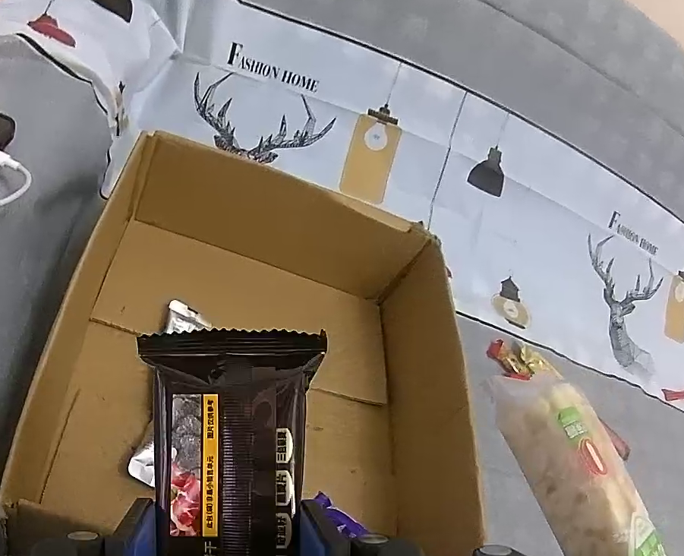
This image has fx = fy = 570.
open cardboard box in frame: Yes
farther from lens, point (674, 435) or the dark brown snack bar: Point (674, 435)
